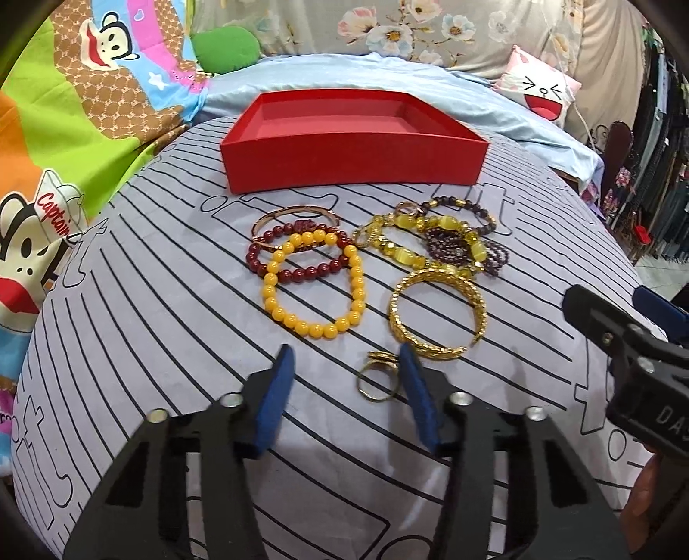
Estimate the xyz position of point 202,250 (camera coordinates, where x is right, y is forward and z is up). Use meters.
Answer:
(-0.103, 0.170, 0.022)

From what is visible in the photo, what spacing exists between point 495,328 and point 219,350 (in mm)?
157

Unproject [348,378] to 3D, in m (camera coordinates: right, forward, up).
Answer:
(0.002, 0.121, -0.047)

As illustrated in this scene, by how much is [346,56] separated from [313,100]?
88.0 centimetres

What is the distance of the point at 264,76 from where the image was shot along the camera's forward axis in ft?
1.787

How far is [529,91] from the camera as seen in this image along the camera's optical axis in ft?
2.363

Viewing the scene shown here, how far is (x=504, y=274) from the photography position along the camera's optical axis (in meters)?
0.168

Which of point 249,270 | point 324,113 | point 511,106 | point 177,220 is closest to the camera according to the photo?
point 249,270

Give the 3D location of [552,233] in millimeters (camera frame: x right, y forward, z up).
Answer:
(208, 203, 47)

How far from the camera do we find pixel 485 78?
892mm

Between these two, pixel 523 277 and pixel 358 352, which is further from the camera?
pixel 523 277

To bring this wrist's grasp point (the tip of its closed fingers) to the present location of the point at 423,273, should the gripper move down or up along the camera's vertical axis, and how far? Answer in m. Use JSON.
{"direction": "up", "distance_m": 0.039}

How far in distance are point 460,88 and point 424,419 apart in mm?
949

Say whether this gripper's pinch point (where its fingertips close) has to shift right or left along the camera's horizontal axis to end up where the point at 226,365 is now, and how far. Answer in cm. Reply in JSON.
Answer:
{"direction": "left", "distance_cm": 6.0}

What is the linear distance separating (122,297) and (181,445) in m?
0.142

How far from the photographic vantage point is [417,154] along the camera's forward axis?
208 millimetres

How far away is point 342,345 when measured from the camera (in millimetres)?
132

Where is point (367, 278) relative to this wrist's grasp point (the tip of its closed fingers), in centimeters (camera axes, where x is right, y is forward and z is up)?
(1.4, 3.0, 3.6)

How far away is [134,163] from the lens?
28.6 cm

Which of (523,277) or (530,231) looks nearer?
(523,277)

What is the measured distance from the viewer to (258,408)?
7.2 cm

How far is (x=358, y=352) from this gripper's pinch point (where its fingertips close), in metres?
0.007

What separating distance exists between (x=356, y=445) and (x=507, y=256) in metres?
0.154

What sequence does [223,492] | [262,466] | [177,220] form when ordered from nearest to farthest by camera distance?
[223,492], [262,466], [177,220]

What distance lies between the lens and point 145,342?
12.3 cm

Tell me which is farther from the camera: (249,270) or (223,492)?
(249,270)

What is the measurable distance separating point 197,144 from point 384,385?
0.394 meters
